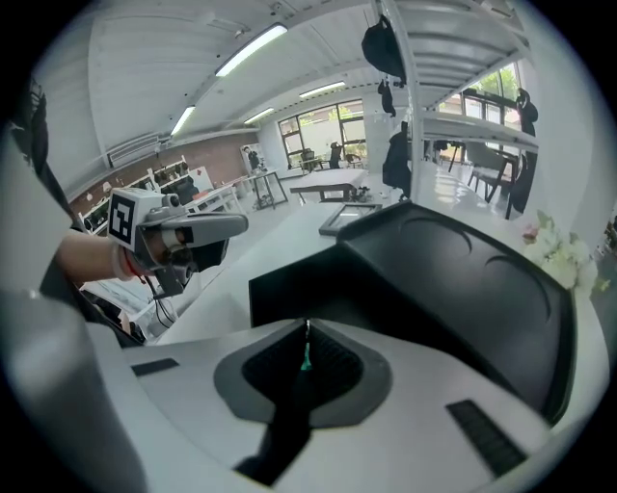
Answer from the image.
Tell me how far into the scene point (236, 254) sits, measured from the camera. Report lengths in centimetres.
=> 184.9 centimeters
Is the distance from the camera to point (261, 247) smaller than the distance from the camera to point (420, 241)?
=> no
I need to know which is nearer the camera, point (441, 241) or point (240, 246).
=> point (441, 241)
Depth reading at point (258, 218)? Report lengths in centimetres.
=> 278.1 centimeters
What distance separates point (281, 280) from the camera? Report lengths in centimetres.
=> 16.6 centimeters
